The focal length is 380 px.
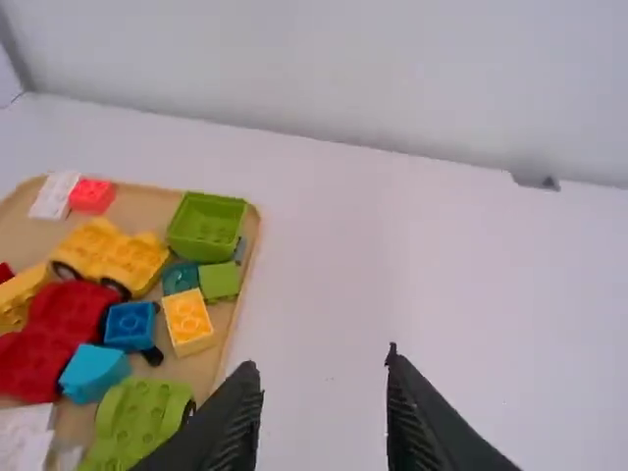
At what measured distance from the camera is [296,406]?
0.978ft

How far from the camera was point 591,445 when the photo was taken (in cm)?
30.1

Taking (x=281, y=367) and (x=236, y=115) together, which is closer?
(x=281, y=367)

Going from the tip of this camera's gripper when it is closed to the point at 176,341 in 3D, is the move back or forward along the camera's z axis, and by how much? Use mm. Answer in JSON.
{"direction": "forward", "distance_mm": 204}

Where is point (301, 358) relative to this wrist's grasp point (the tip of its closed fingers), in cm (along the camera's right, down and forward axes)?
(-1.8, 6.7, 23.1)

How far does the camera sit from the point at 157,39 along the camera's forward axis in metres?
0.51

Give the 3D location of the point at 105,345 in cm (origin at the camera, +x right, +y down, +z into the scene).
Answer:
(-17.0, 8.3, 29.7)

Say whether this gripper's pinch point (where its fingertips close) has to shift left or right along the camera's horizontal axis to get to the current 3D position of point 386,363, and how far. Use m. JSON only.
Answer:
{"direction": "right", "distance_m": 0.054}

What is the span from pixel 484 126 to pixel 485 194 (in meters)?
0.10

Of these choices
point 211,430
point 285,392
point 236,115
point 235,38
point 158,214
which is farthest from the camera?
point 236,115

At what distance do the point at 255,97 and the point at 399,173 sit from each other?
0.23 metres

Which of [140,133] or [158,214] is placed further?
[140,133]

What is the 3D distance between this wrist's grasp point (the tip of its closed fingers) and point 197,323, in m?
0.24

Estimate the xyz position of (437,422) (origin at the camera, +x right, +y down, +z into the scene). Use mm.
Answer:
(19, 30, 63)

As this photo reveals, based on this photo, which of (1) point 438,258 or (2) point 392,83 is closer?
(1) point 438,258

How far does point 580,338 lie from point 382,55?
15.41 inches

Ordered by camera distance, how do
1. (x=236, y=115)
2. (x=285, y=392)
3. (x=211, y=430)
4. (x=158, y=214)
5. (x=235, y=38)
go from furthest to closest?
1. (x=236, y=115)
2. (x=235, y=38)
3. (x=158, y=214)
4. (x=285, y=392)
5. (x=211, y=430)

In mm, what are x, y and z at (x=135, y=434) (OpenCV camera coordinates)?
(-122, 128, 249)

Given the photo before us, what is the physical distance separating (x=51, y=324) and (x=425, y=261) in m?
0.34

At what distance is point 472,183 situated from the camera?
0.52 meters

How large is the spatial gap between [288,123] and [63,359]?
0.42 m

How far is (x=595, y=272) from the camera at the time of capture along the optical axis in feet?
1.41

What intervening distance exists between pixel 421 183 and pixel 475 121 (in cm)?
12.4

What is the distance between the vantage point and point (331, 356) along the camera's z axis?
32.9 cm

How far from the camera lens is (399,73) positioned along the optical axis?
1.639ft

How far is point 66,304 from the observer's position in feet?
0.99

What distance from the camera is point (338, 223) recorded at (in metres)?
0.44
